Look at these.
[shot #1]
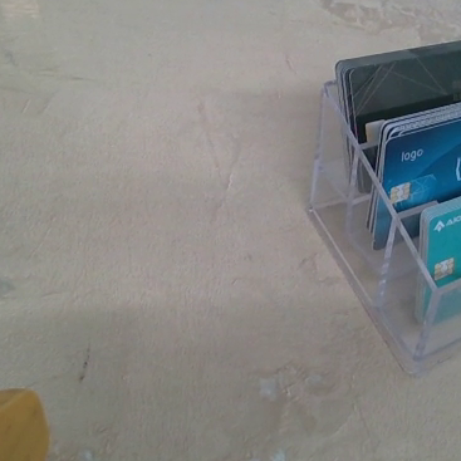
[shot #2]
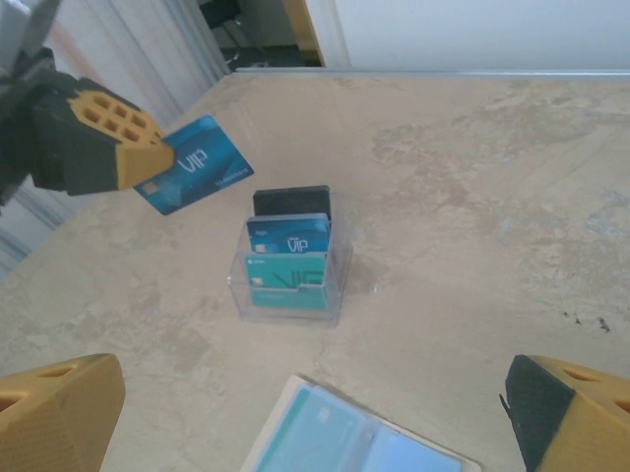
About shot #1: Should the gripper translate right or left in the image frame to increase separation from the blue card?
left
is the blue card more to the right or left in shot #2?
left
